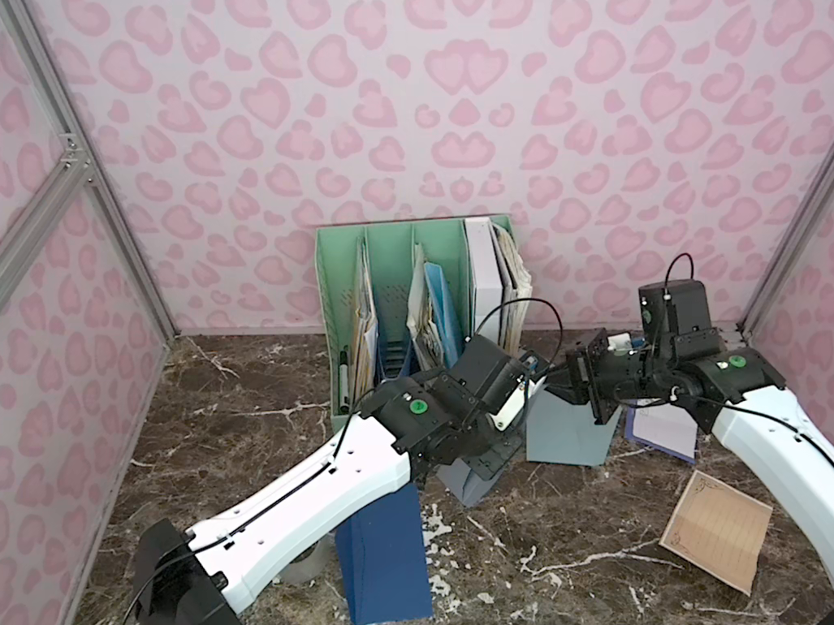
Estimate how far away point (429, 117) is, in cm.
94.9
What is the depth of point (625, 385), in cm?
67.6
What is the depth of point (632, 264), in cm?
116.2
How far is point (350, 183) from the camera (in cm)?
103.0
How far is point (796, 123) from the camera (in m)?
0.95
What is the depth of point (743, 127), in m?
0.95
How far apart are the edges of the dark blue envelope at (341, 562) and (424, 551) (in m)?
0.13
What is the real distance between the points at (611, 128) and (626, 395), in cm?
50.5
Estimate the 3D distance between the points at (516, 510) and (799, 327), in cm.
65.1
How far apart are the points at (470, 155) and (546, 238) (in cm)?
21.9
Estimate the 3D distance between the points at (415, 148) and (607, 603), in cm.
76.1
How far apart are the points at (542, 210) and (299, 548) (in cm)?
79.2
